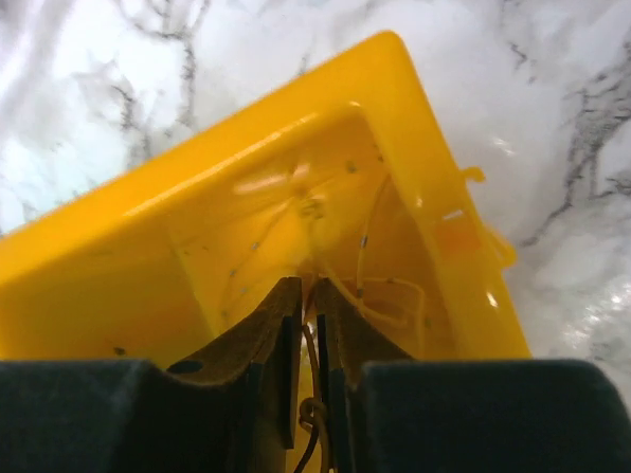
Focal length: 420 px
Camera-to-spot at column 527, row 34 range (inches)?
5.0 inches

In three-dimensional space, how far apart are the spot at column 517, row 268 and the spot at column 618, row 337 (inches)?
1.5 inches

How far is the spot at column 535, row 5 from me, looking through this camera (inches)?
4.9 inches

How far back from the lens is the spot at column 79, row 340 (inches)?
4.5 inches

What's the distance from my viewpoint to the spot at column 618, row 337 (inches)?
5.0 inches

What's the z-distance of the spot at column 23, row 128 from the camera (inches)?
7.7 inches

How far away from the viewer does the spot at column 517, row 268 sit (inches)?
5.3 inches

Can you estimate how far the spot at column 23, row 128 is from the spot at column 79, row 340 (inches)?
5.3 inches

